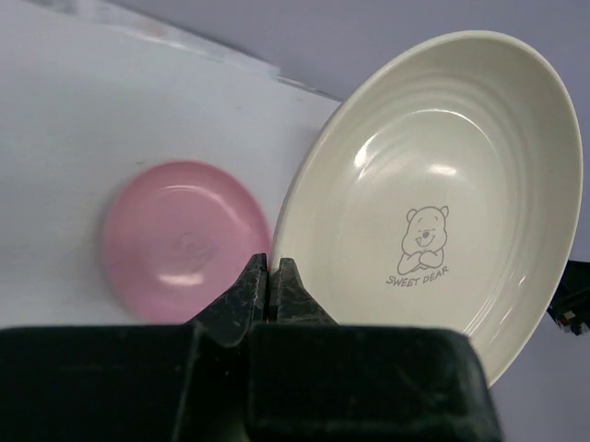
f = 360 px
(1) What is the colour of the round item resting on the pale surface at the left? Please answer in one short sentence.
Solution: The round item is pink.
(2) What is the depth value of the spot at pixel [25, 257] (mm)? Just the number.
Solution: 315
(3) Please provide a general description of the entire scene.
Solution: A black gripper holds a cream plate, tilted, that bears a line drawing of a bear and the words "SWEET DEAR". Below it, a round pink plate rests on a pale surface. The background is a plain greyish area.
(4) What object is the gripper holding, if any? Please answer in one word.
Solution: Plate
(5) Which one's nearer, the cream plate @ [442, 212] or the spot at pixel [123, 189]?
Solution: cream plate @ [442, 212]
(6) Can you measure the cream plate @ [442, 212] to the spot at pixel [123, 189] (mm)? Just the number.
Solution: 320
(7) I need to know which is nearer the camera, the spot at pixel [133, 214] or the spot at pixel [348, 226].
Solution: spot at pixel [348, 226]
